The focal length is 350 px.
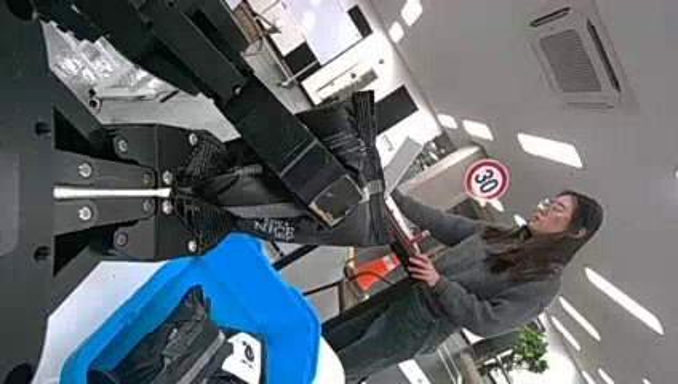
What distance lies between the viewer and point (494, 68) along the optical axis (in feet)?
12.575

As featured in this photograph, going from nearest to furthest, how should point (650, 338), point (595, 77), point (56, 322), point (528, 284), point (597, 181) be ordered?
1. point (56, 322)
2. point (528, 284)
3. point (595, 77)
4. point (597, 181)
5. point (650, 338)

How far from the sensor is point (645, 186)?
2797 millimetres

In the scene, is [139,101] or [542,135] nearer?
[139,101]

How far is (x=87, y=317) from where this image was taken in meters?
0.310

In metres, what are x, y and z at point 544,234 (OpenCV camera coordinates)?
(0.750, 0.164, 1.290)

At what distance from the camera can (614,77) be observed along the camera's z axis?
8.038 feet

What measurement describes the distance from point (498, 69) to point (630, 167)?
1.651 m

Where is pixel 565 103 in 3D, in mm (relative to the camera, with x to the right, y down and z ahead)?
(2006, -793, 3119)

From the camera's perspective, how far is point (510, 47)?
3.363 meters

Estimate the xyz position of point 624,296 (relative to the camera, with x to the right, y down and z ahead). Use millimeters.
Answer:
(3232, 1224, 3961)

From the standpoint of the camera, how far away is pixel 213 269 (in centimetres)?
50.0

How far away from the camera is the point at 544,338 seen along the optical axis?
634.2 cm

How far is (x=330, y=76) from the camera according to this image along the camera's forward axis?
6020mm

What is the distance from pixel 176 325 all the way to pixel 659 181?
3466 millimetres

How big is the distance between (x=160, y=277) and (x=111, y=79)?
73.66 inches

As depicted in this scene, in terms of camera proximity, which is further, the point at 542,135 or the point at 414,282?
the point at 542,135

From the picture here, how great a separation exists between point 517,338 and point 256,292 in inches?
286.32

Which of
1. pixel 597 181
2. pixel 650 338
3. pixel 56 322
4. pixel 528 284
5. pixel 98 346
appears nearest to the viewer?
pixel 98 346

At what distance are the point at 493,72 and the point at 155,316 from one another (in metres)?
4.278

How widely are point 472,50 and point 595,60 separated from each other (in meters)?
1.708

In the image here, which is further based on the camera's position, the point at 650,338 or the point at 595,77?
the point at 650,338

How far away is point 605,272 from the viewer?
4.128 meters
